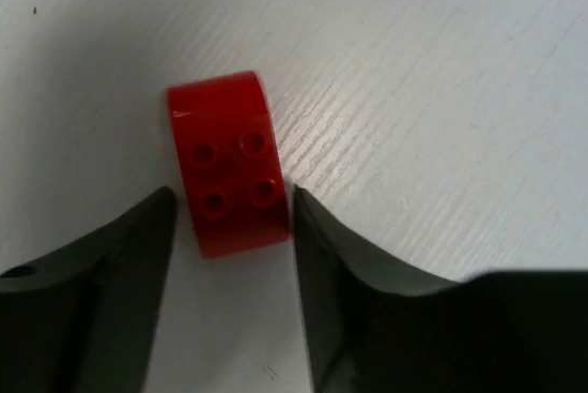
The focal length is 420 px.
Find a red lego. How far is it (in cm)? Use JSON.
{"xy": [220, 119], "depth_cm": 12.8}
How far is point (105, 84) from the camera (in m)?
0.14
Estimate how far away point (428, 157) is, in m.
0.16
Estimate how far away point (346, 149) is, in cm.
15.6
